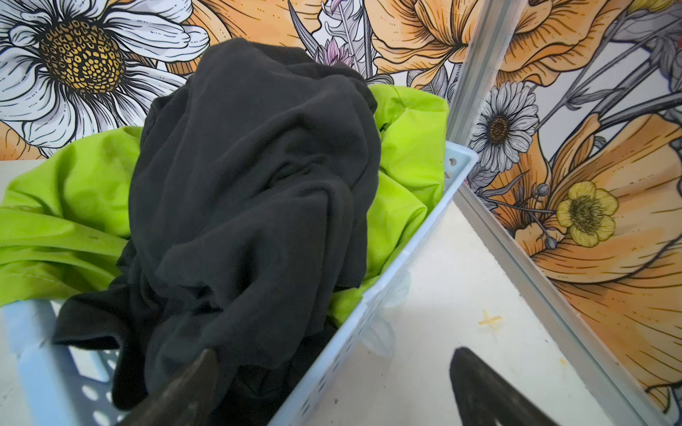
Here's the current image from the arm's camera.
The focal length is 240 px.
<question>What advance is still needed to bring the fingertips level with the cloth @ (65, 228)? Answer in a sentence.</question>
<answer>The gripper's remaining advance to be level with the cloth @ (65, 228) is 72 millimeters.</answer>
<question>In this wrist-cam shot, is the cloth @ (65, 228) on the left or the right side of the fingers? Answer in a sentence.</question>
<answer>The cloth @ (65, 228) lies to the gripper's left.</answer>
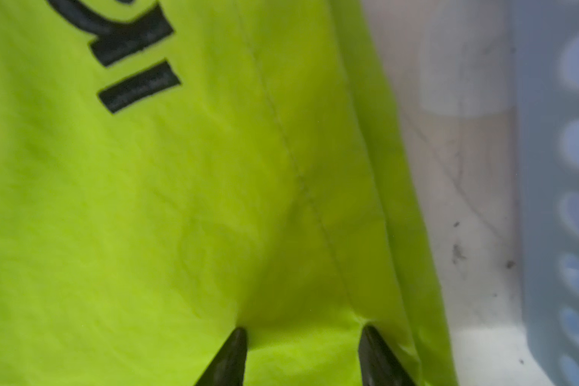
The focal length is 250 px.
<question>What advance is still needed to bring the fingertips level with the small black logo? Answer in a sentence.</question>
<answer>The gripper's remaining advance to be level with the small black logo is 20 millimeters.</answer>
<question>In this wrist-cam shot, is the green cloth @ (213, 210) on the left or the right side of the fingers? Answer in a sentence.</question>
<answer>The green cloth lies to the gripper's left.</answer>
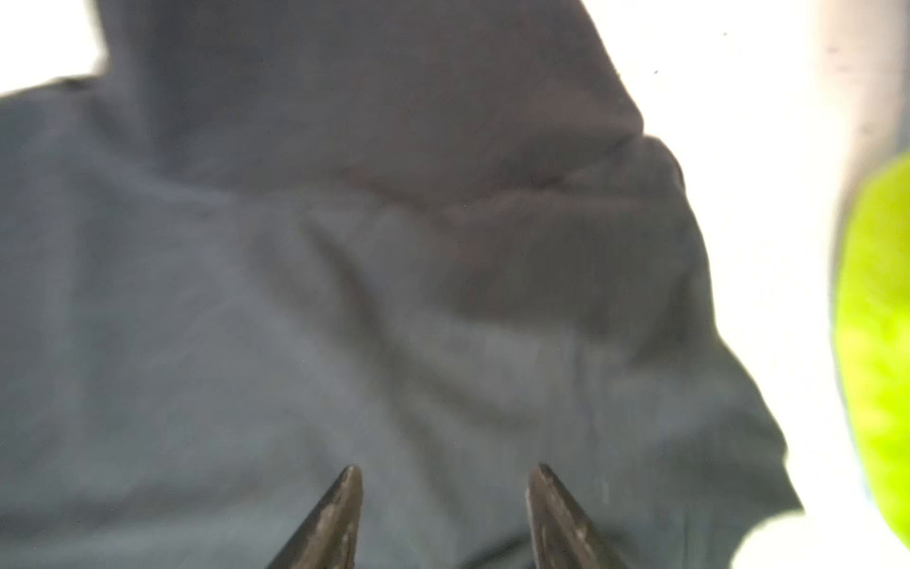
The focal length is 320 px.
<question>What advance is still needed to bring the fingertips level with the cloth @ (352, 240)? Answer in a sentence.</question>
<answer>The gripper's remaining advance to be level with the cloth @ (352, 240) is 72 millimeters.</answer>
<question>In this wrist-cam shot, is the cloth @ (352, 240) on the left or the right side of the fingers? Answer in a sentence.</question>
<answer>The cloth @ (352, 240) lies to the gripper's left.</answer>
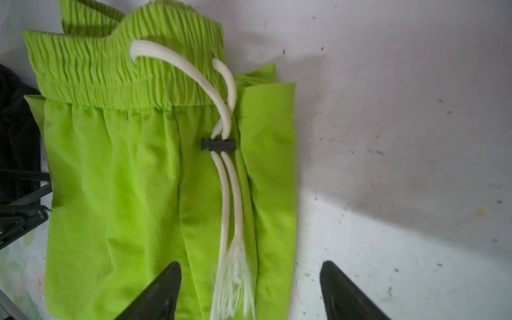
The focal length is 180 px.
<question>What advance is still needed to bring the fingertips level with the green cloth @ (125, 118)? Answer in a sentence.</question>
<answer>The gripper's remaining advance to be level with the green cloth is 85 millimeters.</answer>
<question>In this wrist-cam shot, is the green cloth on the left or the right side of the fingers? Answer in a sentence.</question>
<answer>The green cloth lies to the gripper's left.</answer>
